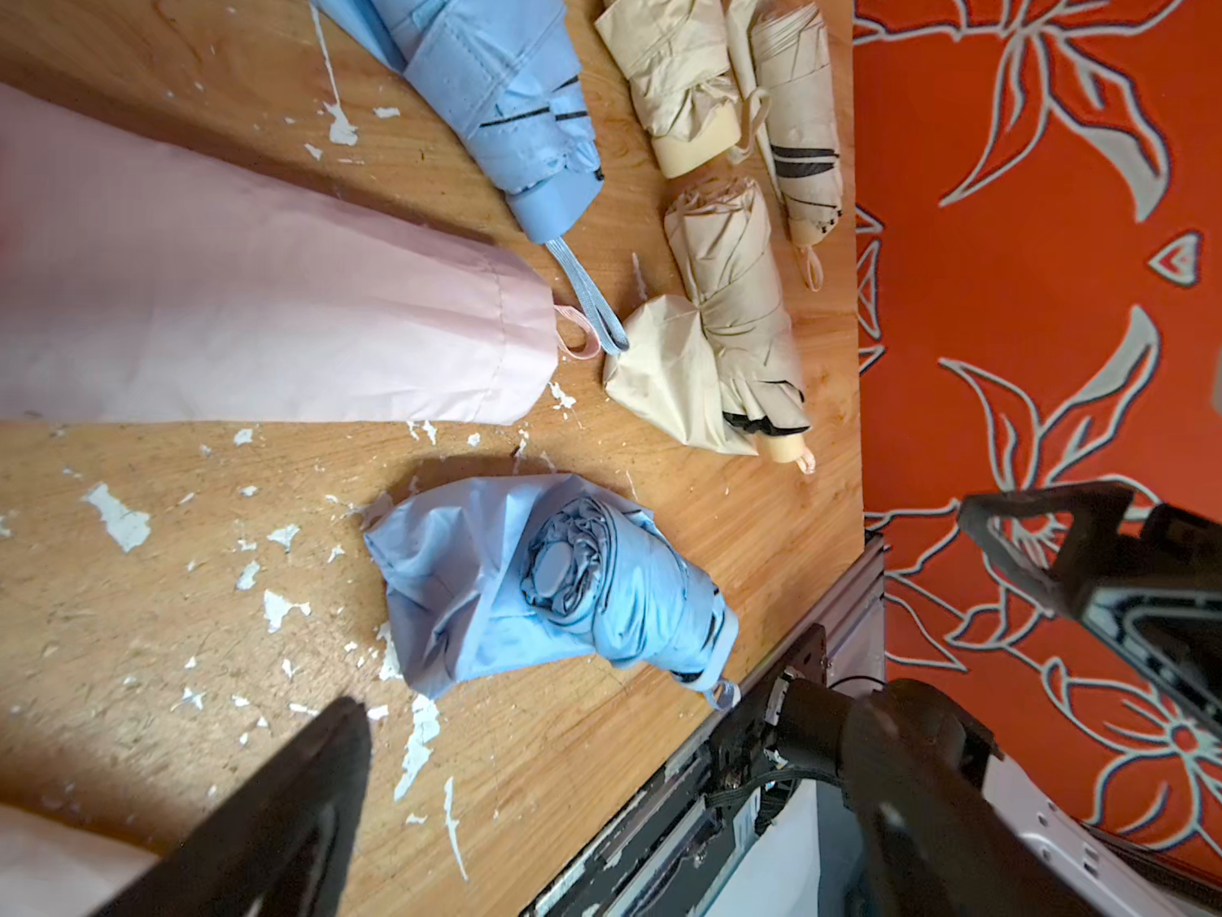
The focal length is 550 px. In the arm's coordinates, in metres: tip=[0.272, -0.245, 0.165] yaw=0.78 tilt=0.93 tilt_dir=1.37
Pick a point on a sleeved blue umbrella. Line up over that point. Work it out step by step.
Sleeved blue umbrella: pixel (457, 10)
Where the gripper would land: (294, 564)
Offset right in the image ~ 0.037 m
Offset up in the image ~ 0.179 m
Image right, in the arm's axes = (cos(yaw), sin(yaw)) = (cos(0.78), sin(0.78)) = (0.711, 0.703)
Image up, in the arm's axes = (-sin(yaw), cos(yaw)) = (-0.703, 0.711)
Move = offset right * image right + offset up * image up = 0.037 * (0.711, 0.703) + 0.179 * (-0.703, 0.711) = (-0.100, 0.153) m
New position = tip + move = (0.272, -0.245) + (-0.100, 0.153) = (0.172, -0.092) m
Distance to move = sqrt((-0.100)**2 + 0.153**2) = 0.183 m
Lined up already (within 0.02 m)? 0.183 >= 0.02, so no
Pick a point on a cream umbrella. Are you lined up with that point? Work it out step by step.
Cream umbrella: pixel (663, 19)
Where the gripper would land: (294, 564)
Offset right in the image ~ 0.156 m
Offset up in the image ~ 0.235 m
Image right, in the arm's axes = (cos(yaw), sin(yaw)) = (cos(0.78), sin(0.78)) = (0.711, 0.703)
Image up, in the arm's axes = (-sin(yaw), cos(yaw)) = (-0.703, 0.711)
Move = offset right * image right + offset up * image up = 0.156 * (0.711, 0.703) + 0.235 * (-0.703, 0.711) = (-0.054, 0.277) m
New position = tip + move = (0.272, -0.245) + (-0.054, 0.277) = (0.218, 0.032) m
Distance to move = sqrt((-0.054)**2 + 0.277**2) = 0.282 m
Lined up (within 0.02 m)? 0.282 >= 0.02, so no
